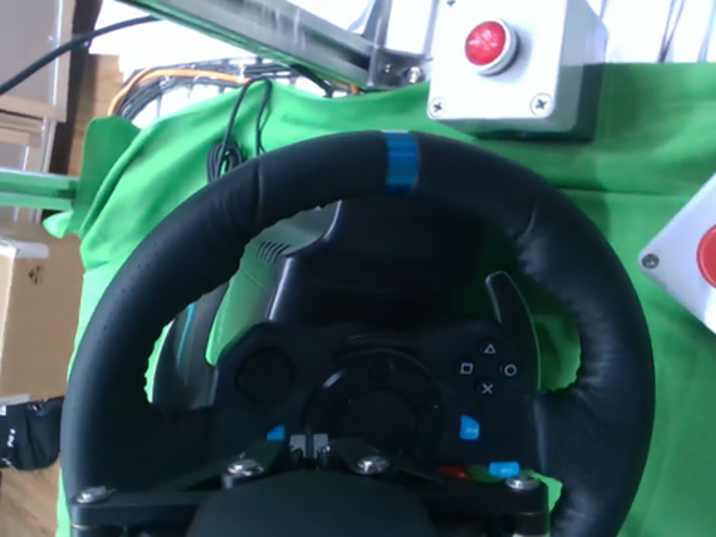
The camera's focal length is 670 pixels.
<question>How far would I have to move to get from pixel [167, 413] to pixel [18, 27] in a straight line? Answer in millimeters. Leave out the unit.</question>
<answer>1868</answer>
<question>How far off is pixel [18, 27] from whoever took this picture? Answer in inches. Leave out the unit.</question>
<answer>70.5</answer>
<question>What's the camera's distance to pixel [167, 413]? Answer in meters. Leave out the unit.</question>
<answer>0.285</answer>
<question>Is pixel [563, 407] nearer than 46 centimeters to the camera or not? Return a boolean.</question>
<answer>true</answer>
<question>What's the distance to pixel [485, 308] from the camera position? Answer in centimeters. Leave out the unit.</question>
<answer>40.7</answer>
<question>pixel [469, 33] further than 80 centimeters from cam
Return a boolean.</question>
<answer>false</answer>
